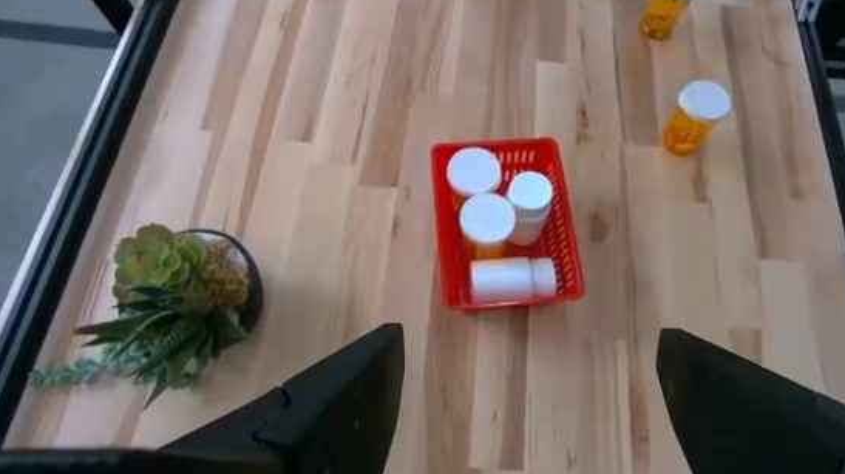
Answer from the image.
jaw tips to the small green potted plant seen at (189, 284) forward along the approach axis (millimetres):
218
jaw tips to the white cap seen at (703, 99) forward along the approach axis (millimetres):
399
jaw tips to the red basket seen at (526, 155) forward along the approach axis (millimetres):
367
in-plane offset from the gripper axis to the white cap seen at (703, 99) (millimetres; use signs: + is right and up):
187, 44
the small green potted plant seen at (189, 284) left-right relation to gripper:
left
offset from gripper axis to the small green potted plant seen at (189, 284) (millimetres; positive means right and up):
-219, -72
